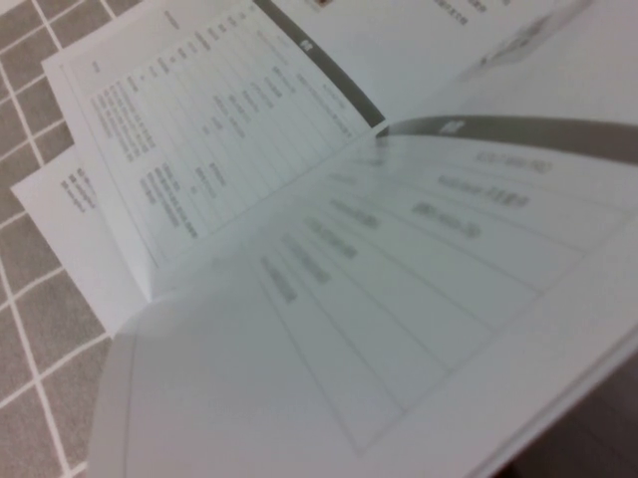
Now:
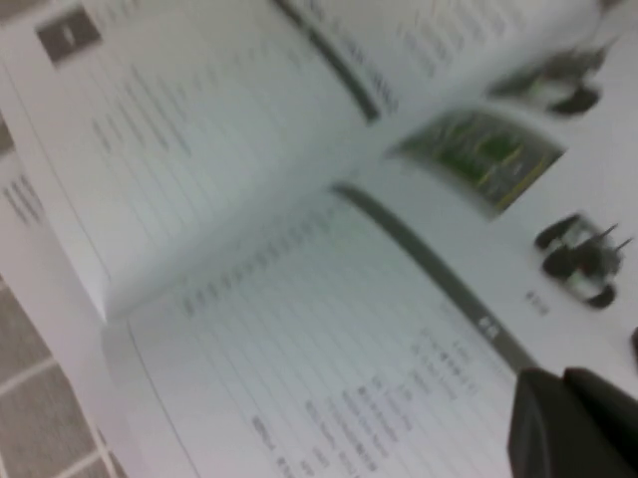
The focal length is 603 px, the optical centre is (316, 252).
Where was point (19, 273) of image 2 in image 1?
[75, 257]
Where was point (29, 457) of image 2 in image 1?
[85, 434]
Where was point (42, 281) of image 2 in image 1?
[96, 263]
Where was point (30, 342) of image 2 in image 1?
[86, 322]
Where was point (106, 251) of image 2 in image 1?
[151, 228]
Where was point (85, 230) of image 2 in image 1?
[131, 210]
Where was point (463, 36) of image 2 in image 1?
out of view
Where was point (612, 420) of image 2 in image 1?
on the gripper
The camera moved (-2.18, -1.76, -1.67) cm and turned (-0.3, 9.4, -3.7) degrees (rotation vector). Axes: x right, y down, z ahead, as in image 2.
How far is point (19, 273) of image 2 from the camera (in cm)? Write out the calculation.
Same point in image 1: (75, 257)
Lens distortion: small
With the camera's turn undone = (75, 257) rotated by (0.3, -9.4, 3.7) degrees = (-49, 234)
Disparity in x = -49 − 19 = -68 px
Pixels from centre = -49 − 316 = -365 px
Depth = (focal length × move right − pixels from centre × move ahead) / disparity = (603 × (-2.18) − (-365) × (-1.67)) / (-68) = (-1314.54 − 609.55) / (-68) = -1924.09 / (-68) = 28.3 cm
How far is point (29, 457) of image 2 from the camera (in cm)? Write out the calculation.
Same point in image 1: (85, 434)
Lens distortion: small
With the camera's turn undone = (85, 434) rotated by (0.3, -9.4, 3.7) degrees = (-49, 426)
Disparity in x = -49 − 29 = -78 px
Pixels from centre = -49 − 316 = -365 px
Depth = (focal length × move right − pixels from centre × move ahead) / disparity = (603 × (-2.18) − (-365) × (-1.67)) / (-78) = (-1314.54 − 609.55) / (-78) = -1924.09 / (-78) = 24.7 cm
